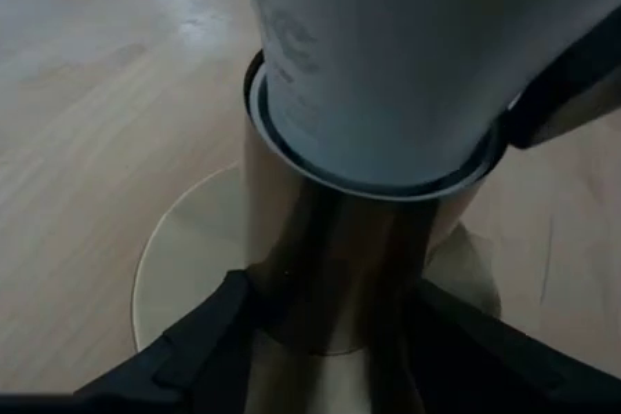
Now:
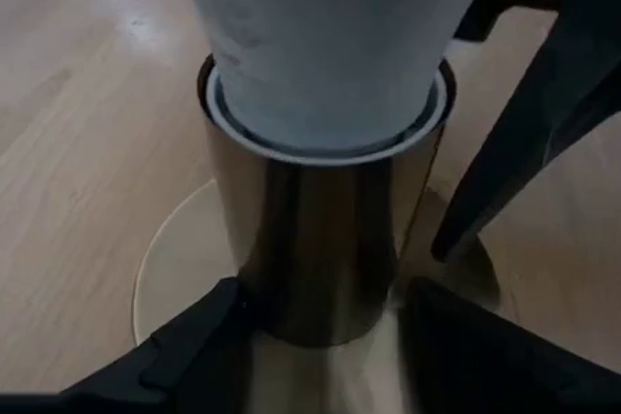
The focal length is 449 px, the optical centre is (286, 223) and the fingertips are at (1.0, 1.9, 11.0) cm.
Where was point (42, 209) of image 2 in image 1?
[95, 170]
